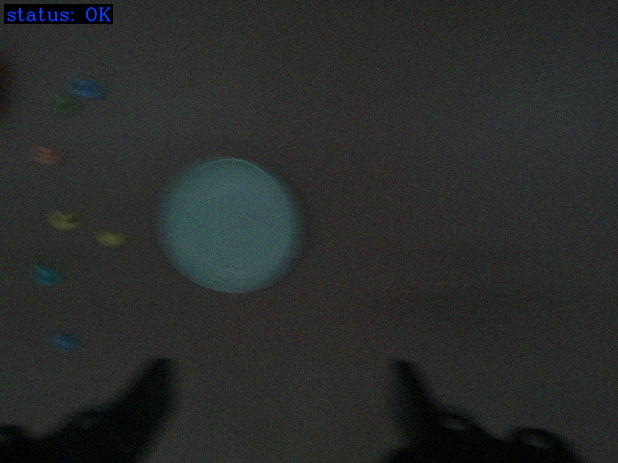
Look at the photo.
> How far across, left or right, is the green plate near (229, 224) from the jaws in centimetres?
left: 10.9cm
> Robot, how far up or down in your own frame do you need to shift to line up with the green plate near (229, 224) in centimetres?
up: 2.6cm
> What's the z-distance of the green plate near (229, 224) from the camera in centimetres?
56.5cm
